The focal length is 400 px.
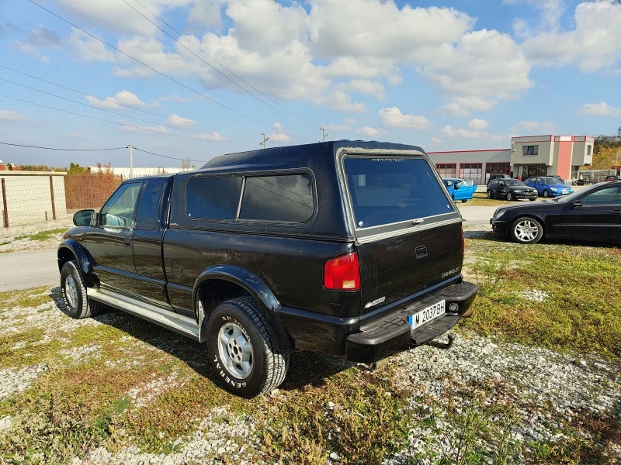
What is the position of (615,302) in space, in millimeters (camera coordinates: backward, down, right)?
(-5105, 895, 3883)

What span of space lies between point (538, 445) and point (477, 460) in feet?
1.65

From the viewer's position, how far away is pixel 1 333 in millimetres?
4898

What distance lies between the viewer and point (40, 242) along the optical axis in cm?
1339

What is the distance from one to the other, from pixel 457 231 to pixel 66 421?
360 centimetres

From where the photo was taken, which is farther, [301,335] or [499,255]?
[499,255]

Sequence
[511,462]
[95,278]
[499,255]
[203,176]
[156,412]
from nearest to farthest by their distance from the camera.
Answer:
[511,462] → [156,412] → [203,176] → [95,278] → [499,255]

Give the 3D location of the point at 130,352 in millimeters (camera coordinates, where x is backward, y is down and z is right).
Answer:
(-4246, 1271, -1913)

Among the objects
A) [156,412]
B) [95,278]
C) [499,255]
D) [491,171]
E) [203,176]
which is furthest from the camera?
[491,171]

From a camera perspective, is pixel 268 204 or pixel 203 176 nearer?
pixel 268 204

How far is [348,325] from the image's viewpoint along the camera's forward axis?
2689 mm

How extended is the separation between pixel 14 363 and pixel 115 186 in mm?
20499

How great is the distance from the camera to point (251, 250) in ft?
10.2

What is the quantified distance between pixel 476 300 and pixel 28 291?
728cm

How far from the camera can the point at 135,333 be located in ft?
15.7

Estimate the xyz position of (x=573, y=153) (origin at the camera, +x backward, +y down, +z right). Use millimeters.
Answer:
(-57656, -11340, 37817)

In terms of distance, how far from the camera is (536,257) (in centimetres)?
801

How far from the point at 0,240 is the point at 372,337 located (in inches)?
634

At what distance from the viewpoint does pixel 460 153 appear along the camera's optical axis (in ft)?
204

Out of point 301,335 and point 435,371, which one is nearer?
point 301,335

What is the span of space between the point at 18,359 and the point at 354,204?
385 cm

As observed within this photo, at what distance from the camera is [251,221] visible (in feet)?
10.7

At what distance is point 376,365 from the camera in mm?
3234
